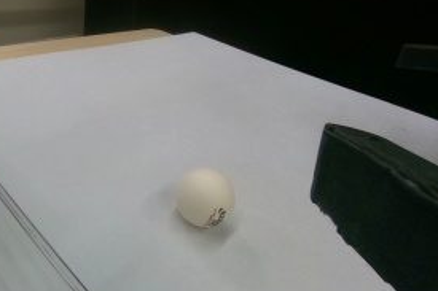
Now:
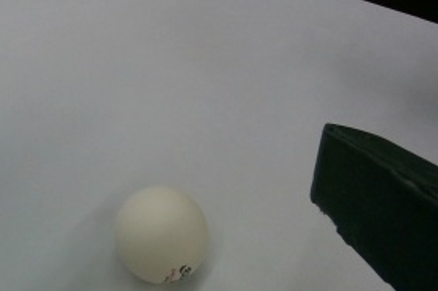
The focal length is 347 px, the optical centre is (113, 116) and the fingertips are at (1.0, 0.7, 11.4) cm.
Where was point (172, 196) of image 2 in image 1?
[212, 172]
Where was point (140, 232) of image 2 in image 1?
[194, 188]
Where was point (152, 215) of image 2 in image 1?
[201, 179]
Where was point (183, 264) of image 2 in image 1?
[221, 207]
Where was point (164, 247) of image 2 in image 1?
[209, 196]
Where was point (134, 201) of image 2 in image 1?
[188, 174]
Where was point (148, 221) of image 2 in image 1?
[197, 185]
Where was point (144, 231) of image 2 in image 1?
[196, 187]
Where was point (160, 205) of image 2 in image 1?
[205, 175]
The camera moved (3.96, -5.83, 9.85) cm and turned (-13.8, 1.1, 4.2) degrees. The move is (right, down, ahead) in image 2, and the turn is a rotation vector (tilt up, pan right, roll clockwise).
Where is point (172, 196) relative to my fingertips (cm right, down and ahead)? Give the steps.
Same point in image 1: (212, 172)
Lens distortion: small
With the camera's turn undone = (212, 172) rotated by (13.8, -1.1, -4.2) degrees = (205, 81)
Shift in y = 81 - 196 = -115 px
Pixels from centre = 81 - 116 = -35 px
Depth = (focal length × move down - pixels from centre × move ahead) / shift = (347 × (-5.83) - (-35) × 9.85) / (-115) = (-2023.01 - (-344.75)) / (-115) = -1678.26 / (-115) = 14.6 cm
Right of the camera = (x - centre x) × depth / focal length = (172 - 113) × 14.6 / 347 = 2.5 cm
Down from the camera = (y - centre y) × depth / focal length = (196 - 116) × 14.6 / 347 = 3.4 cm
Offset = (right, down, depth) - fingertips = (2.5, 3.4, 14.6) - (1.0, 0.7, 11.4) = (1.5, 2.7, 3.2) cm
Between the fingers? no
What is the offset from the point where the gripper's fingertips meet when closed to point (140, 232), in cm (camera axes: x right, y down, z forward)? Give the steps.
Same point in image 1: (194, 188)
Lens distortion: small
With the camera's turn undone = (194, 188) rotated by (13.8, -1.1, -4.2) degrees = (187, 98)
Shift in y = 98 - 232 = -134 px
Pixels from centre = 98 - 116 = -18 px
Depth = (focal length × move down - pixels from centre × move ahead) / shift = (347 × (-5.83) - (-18) × 9.85) / (-134) = (-2023.01 - (-177.3)) / (-134) = -1845.71 / (-134) = 13.8 cm
Right of the camera = (x - centre x) × depth / focal length = (140 - 113) × 13.8 / 347 = 1.1 cm
Down from the camera = (y - centre y) × depth / focal length = (232 - 116) × 13.8 / 347 = 4.6 cm
Offset = (right, down, depth) - fingertips = (1.1, 4.6, 13.8) - (1.0, 0.7, 11.4) = (0.1, 3.9, 2.4) cm
Between the fingers? no
